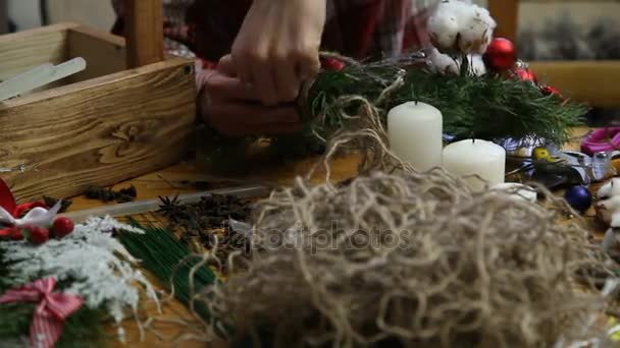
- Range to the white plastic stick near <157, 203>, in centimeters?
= 129.6
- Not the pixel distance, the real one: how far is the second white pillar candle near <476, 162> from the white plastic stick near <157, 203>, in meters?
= 0.300
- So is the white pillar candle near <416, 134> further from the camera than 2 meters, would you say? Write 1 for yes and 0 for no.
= 0
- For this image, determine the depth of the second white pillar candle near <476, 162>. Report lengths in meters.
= 1.234
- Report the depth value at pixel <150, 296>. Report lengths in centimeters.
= 112.4
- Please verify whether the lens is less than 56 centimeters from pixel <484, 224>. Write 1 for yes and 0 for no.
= 0
